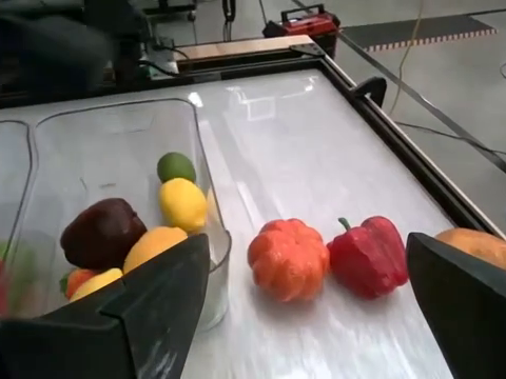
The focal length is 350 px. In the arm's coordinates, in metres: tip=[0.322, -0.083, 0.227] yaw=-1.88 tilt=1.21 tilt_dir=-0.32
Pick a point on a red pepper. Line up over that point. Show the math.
Red pepper: pixel (369, 256)
Going straight down, the gripper lands: below the image
Gap right in the image ≈ 0.082 m
Gap up in the image ≈ 0.130 m
Image right, in the arm's axes = (cos(yaw), sin(yaw)) = (cos(-1.88), sin(-1.88)) = (-0.304, -0.953)
Image up, in the arm's axes = (-sin(yaw), cos(yaw)) = (0.953, -0.304)
Move = gap right × image right + gap up × image up = 0.082 × (-0.304, -0.953) + 0.130 × (0.953, -0.304) = (0.099, -0.118) m
New position = tip + move = (0.322, -0.083) + (0.099, -0.118) = (0.421, -0.201) m
Length of the move = √(0.099² + (-0.118)²) = 0.154 m
Lined up before moving (within 0.02 m)? 0.154 ≥ 0.02, so no
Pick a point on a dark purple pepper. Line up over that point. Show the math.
Dark purple pepper: pixel (103, 234)
Going straight down, the gripper lands: below the image
Gap right in the image ≈ -0.168 m
Gap up in the image ≈ 0.147 m
Image right, in the arm's axes = (cos(yaw), sin(yaw)) = (cos(-1.88), sin(-1.88)) = (-0.304, -0.953)
Image up, in the arm's axes = (-sin(yaw), cos(yaw)) = (0.953, -0.304)
Move = gap right × image right + gap up × image up = -0.168 × (-0.304, -0.953) + 0.147 × (0.953, -0.304) = (0.191, 0.115) m
New position = tip + move = (0.322, -0.083) + (0.191, 0.115) = (0.513, 0.032) m
Length of the move = √(0.191² + 0.115²) = 0.223 m
Lined up before moving (within 0.02 m)? 0.223 ≥ 0.02, so no
